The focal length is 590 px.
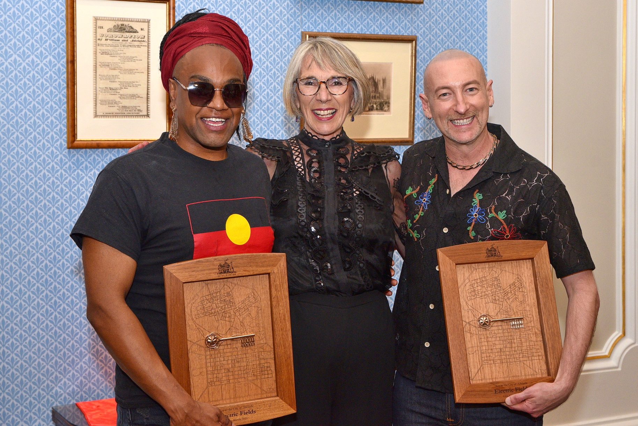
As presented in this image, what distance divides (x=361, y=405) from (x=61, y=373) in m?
1.64

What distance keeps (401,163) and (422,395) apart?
0.99 meters

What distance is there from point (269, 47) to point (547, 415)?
2.78 m

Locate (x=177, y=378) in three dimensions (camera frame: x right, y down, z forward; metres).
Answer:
(-0.40, 0.47, 1.68)

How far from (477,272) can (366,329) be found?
47cm

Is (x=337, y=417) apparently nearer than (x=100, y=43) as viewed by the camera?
Yes

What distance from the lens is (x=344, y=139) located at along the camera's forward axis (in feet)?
8.01

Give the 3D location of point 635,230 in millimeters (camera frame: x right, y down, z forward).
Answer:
(2001, 114, 3752)

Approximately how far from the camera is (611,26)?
3662 millimetres

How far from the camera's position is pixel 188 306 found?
67.4 inches

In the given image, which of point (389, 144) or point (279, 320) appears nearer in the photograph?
point (279, 320)

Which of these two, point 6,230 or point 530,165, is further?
point 6,230

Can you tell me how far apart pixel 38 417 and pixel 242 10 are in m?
2.32

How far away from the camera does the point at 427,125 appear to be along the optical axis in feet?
11.7

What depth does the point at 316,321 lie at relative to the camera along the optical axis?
84.7 inches

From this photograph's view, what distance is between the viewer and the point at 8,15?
276 cm

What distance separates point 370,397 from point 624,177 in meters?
2.50

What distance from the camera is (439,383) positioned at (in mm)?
2168

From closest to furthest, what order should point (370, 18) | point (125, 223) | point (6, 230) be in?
1. point (125, 223)
2. point (6, 230)
3. point (370, 18)

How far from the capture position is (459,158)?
2283 mm

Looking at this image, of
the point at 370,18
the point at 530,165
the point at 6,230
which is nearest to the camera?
the point at 530,165

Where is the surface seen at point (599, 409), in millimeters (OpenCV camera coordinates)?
(1807, 1270, 3824)

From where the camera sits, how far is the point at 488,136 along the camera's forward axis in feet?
7.53
